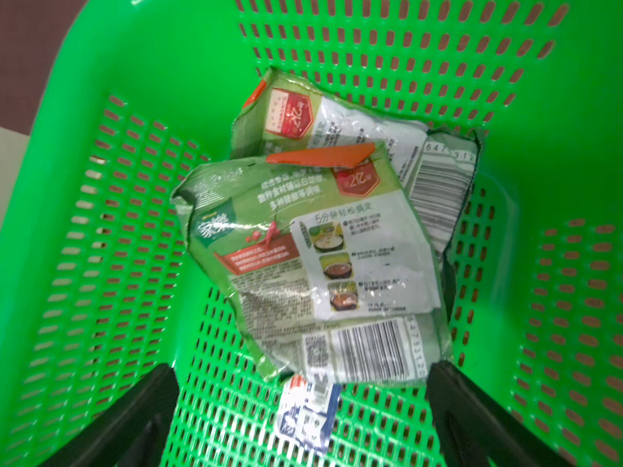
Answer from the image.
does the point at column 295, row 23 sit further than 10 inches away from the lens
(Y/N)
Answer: N
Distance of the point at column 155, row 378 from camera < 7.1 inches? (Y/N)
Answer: Y
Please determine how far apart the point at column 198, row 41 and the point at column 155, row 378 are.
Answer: approximately 5.2 inches
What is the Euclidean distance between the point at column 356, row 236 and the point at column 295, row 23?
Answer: approximately 3.7 inches
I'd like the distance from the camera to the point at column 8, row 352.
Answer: approximately 4.2 inches
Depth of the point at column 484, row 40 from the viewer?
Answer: approximately 4.4 inches
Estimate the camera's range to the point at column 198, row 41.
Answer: approximately 4.7 inches
